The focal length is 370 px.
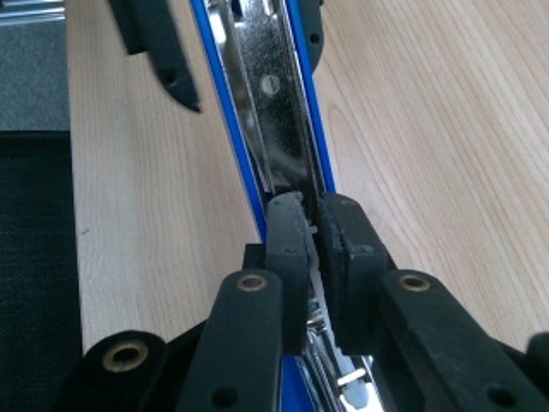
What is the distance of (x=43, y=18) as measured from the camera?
1.010 metres

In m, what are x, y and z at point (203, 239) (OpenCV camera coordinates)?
(-0.030, 0.014, 0.160)

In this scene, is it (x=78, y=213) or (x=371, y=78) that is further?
(x=371, y=78)

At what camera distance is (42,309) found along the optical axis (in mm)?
177

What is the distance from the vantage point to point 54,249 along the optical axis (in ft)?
0.602

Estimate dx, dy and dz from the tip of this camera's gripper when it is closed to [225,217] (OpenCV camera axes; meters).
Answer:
(-0.032, -0.002, 0.052)

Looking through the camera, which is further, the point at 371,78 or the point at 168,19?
the point at 371,78

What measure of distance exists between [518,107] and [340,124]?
10.0 cm

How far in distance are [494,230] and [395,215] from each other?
47 millimetres

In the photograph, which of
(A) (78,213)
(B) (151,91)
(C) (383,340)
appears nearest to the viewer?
(C) (383,340)

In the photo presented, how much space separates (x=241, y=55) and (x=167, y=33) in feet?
0.070

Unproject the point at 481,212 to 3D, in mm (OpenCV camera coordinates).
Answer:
(97, 3, 172)

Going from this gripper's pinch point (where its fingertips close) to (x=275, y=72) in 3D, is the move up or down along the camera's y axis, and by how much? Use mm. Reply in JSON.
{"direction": "up", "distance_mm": 37}

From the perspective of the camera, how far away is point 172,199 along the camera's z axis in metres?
0.166

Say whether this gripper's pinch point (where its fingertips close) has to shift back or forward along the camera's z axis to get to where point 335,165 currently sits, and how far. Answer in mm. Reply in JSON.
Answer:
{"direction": "forward", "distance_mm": 65}

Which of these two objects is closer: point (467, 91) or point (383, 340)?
point (383, 340)

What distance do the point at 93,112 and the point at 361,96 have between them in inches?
5.28

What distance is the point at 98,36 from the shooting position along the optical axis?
202 mm

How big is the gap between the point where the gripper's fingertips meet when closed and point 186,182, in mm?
78

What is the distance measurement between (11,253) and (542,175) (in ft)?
0.859

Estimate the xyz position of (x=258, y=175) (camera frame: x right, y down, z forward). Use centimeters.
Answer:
(-0.4, -0.7, 9.3)

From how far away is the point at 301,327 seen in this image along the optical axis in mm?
78

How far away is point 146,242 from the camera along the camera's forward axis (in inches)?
6.22

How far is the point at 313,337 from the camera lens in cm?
9.4

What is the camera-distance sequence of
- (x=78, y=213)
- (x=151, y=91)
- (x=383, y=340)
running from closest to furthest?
(x=383, y=340) → (x=78, y=213) → (x=151, y=91)

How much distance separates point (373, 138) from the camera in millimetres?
184
